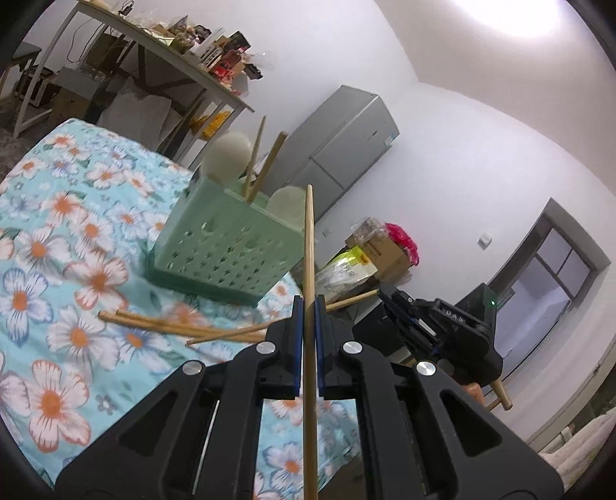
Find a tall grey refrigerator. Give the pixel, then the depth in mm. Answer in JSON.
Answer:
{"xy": [342, 146], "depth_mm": 2040}

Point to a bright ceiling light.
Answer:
[512,15]

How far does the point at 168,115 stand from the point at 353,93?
173.9 centimetres

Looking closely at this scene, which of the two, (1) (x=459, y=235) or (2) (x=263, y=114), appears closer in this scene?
(1) (x=459, y=235)

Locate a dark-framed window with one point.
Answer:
[554, 265]

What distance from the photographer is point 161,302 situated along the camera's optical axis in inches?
8.00

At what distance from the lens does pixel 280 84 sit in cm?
195.0

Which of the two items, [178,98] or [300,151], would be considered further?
[300,151]

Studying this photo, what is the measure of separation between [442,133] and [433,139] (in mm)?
138

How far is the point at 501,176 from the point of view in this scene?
1.56 m

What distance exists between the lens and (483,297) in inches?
9.04

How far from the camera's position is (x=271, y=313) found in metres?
0.36

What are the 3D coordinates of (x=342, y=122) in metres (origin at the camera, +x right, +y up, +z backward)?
(0.299, 1.121, -1.944)

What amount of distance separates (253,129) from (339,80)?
3.612 feet

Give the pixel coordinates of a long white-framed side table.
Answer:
[169,54]

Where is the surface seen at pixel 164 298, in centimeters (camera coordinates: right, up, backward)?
(-15.2, -5.7, -21.0)

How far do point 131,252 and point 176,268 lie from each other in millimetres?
62

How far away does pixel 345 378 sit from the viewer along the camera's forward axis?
0.228ft

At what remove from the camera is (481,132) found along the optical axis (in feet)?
5.82

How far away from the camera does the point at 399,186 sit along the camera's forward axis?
219.7 cm

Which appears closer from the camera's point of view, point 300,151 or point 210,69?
point 210,69
